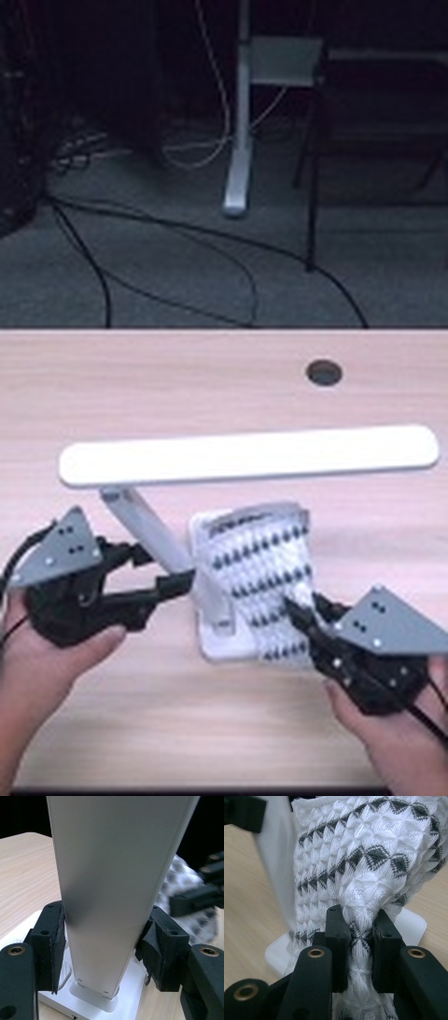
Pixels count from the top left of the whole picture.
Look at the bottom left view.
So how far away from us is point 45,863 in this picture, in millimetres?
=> 450 millimetres
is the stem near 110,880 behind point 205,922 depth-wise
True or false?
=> False
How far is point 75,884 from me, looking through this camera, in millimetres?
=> 77 millimetres
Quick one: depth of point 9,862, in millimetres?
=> 418 millimetres
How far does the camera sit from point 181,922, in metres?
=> 0.195 metres
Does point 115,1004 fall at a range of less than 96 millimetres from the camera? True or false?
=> False
